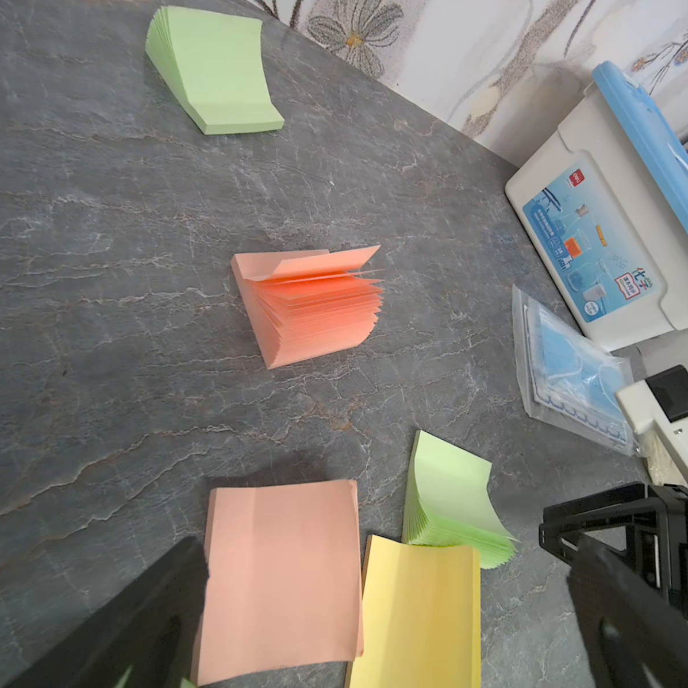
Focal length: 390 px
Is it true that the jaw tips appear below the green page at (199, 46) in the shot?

Yes.

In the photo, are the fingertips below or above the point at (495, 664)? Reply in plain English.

In the photo, the fingertips are above the point at (495, 664).

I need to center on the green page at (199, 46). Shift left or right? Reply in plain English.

To center on the green page at (199, 46), the arm must translate left.

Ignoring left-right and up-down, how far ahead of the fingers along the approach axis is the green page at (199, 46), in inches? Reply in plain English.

The forward offset of the green page at (199, 46) from the gripper's fingertips along the tool axis is 11.1 in.

